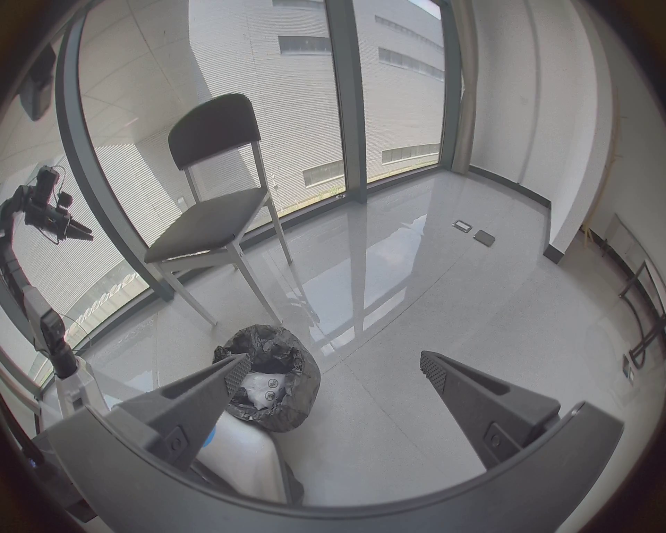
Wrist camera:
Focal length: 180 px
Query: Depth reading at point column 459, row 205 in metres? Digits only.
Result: 1.205
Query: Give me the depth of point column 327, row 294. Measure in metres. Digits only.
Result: 0.780
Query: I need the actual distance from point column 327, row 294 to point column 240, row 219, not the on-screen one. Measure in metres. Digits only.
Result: 0.477
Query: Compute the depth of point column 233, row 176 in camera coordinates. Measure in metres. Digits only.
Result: 0.871
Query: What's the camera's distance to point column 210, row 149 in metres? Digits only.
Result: 0.506
